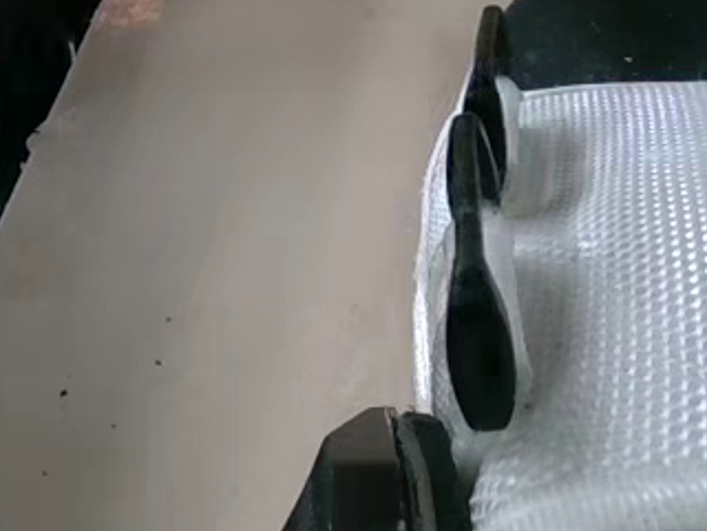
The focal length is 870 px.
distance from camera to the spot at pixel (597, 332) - 72 millimetres
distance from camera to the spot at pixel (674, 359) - 67 millimetres
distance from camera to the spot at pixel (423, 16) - 227 millimetres
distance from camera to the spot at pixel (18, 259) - 202 millimetres
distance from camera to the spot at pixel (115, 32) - 264 millimetres
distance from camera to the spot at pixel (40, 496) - 151 millimetres
